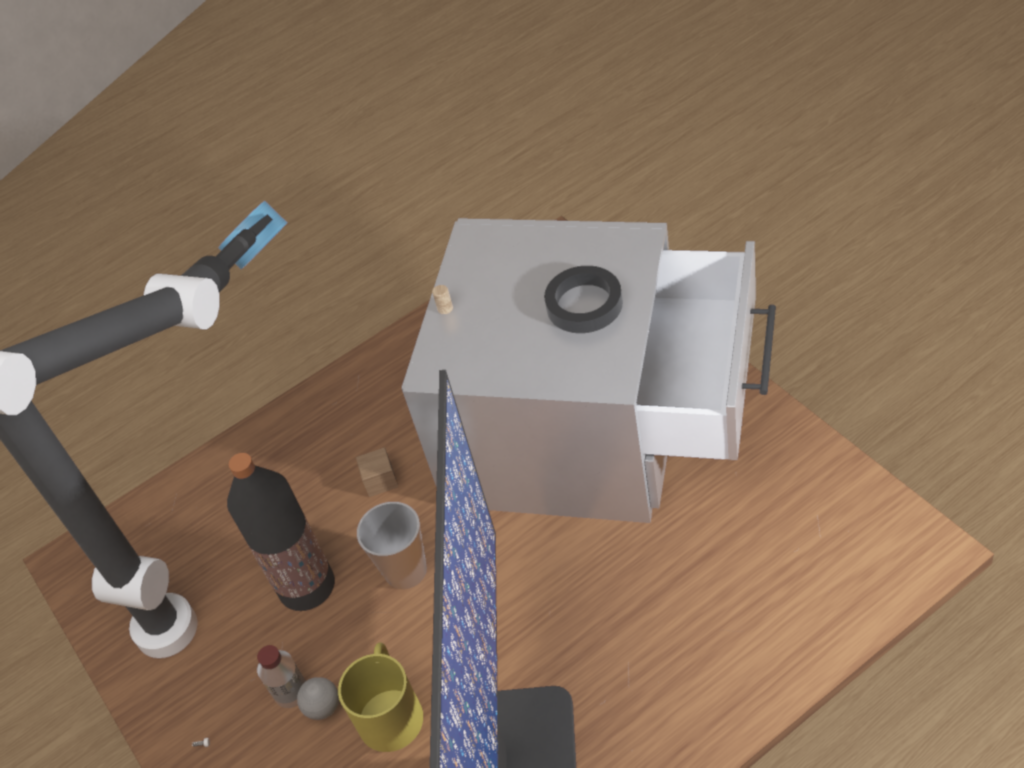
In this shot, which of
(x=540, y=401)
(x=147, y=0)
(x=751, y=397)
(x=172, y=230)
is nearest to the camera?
(x=540, y=401)

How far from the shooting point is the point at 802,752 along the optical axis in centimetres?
245.7

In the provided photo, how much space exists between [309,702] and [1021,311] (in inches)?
82.18

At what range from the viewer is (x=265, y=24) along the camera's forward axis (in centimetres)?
437.3

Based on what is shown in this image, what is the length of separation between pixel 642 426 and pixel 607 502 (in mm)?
174

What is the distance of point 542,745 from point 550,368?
0.50 meters

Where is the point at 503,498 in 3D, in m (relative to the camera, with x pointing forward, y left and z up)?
(1.909, 0.013, -0.171)

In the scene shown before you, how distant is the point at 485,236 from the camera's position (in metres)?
1.92

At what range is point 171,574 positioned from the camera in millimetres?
1960

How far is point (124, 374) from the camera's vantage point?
340.3 cm

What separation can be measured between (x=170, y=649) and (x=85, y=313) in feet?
6.41

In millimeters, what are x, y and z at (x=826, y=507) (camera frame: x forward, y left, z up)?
(1852, -454, -178)

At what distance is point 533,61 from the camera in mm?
3999

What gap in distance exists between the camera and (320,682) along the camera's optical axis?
5.707 ft

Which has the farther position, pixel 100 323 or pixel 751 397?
pixel 751 397

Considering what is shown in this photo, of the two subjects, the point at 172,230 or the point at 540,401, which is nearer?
the point at 540,401

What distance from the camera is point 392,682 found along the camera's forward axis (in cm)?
175.0
